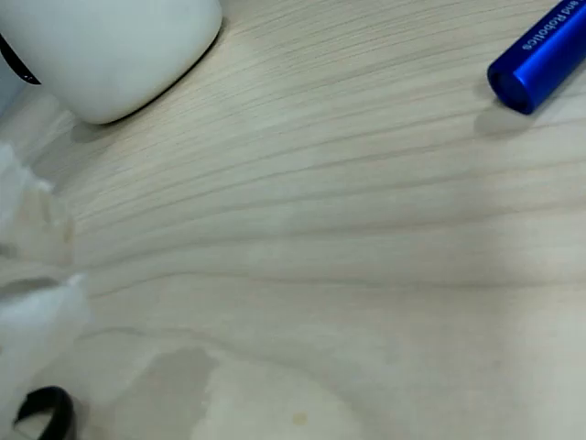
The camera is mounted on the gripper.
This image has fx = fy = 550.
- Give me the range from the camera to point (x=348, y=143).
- About 0.115 meters.
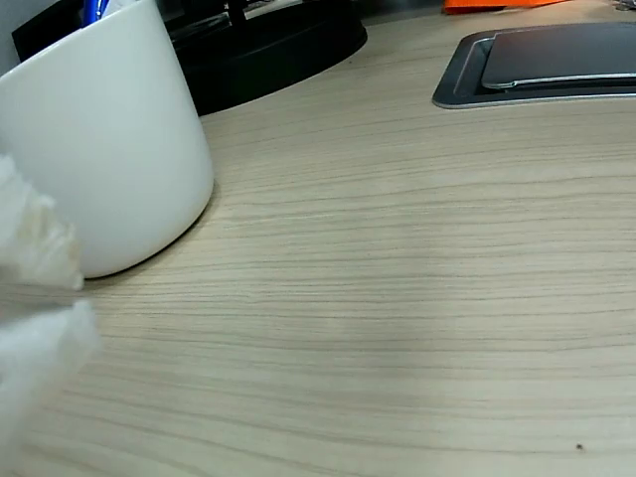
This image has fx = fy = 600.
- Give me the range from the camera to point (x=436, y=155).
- About 0.202 meters.
